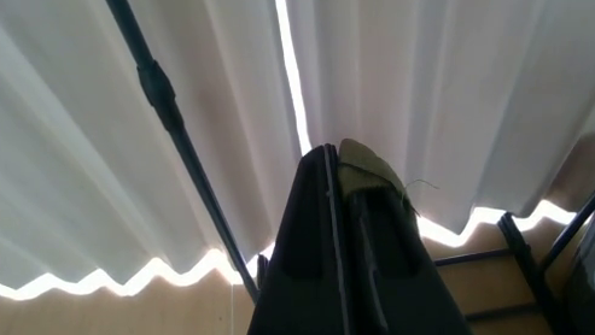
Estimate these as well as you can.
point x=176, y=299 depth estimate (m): 1.18
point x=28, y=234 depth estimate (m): 1.00
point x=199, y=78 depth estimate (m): 0.70
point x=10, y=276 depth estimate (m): 1.18
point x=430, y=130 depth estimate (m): 0.86
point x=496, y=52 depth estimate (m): 0.70
